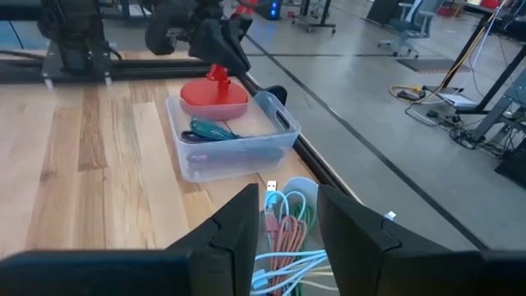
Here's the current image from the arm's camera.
### distance from fingertips to the pale grey plastic bin at pixel [212, 160]?
(a) 0.14 meters (b) 0.29 meters (c) 0.20 meters (d) 0.41 meters
(b)

